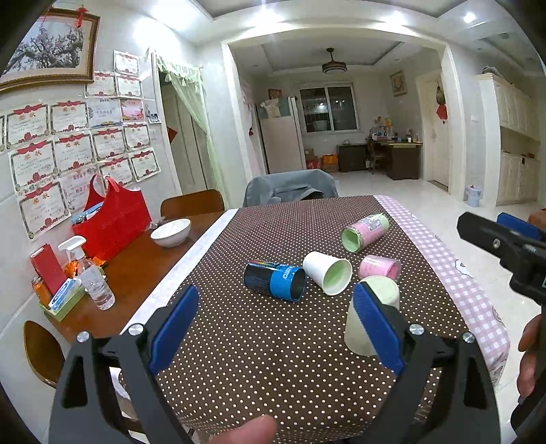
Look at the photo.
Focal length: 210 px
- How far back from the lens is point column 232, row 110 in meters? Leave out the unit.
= 2.19
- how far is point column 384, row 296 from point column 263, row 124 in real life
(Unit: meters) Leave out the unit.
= 4.01
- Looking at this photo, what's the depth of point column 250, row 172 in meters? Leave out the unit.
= 2.52
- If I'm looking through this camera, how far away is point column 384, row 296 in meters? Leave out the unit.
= 0.22
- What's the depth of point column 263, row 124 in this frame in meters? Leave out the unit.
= 3.64
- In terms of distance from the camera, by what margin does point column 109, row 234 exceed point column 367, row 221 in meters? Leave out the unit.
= 0.22
